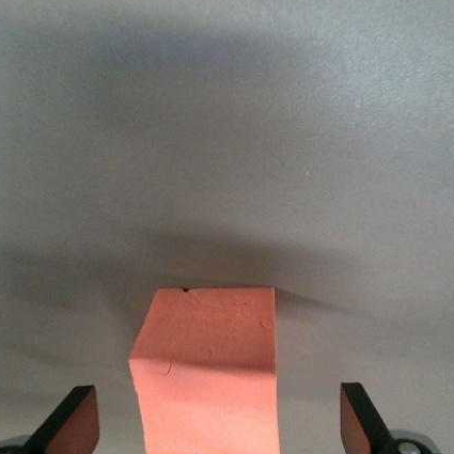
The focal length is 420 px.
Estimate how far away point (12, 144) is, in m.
0.185
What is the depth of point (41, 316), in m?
0.219
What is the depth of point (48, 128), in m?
0.181
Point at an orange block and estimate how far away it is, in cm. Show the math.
Location: (203, 356)
Opposite edges: (133, 378), (276, 375)
Span in pixels = sqrt((276 - 133)^2 + (378 - 375)^2) = 143 px
Physical span: about 5.6 cm
Depth = focal length * physical span / span in pixels = 420 * 5.6 / 143 = 16.4 cm
